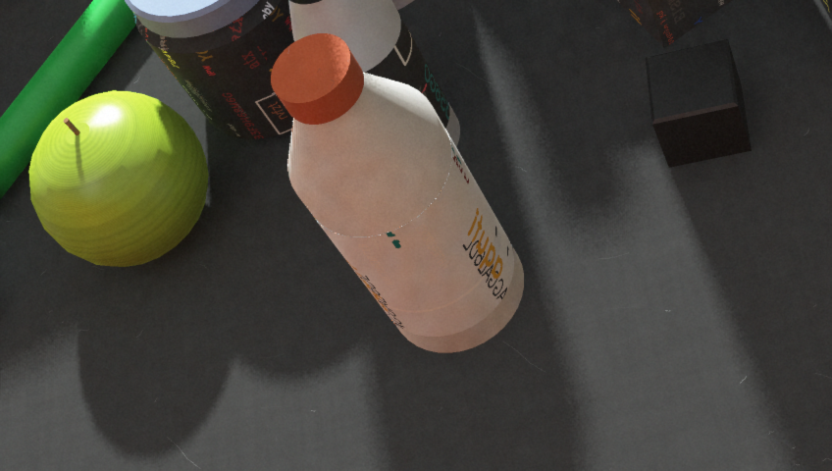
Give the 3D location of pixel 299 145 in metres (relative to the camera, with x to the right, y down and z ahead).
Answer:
(-0.042, -0.032, 0.547)

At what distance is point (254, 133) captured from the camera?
2.388 ft

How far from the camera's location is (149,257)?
0.694 m

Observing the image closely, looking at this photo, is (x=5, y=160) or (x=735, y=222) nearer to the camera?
(x=735, y=222)

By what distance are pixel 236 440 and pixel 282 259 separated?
8.9cm

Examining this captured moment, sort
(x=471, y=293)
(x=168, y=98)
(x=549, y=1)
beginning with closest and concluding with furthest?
(x=471, y=293) → (x=549, y=1) → (x=168, y=98)

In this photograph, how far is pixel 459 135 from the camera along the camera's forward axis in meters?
0.696

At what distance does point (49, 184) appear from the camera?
2.209 feet

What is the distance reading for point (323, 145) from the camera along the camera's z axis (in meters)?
0.538

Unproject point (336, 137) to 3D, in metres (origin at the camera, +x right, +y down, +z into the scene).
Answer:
(-0.028, -0.034, 0.535)

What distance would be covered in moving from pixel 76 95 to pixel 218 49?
0.467ft

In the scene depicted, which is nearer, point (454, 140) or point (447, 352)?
point (447, 352)

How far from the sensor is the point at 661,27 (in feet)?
2.201

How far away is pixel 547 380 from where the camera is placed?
615 millimetres

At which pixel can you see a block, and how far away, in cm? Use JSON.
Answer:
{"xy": [698, 103], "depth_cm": 61.7}

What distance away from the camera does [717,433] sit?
1.895ft

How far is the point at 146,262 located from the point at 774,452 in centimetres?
31.3

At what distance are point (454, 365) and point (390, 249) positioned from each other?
0.278 feet
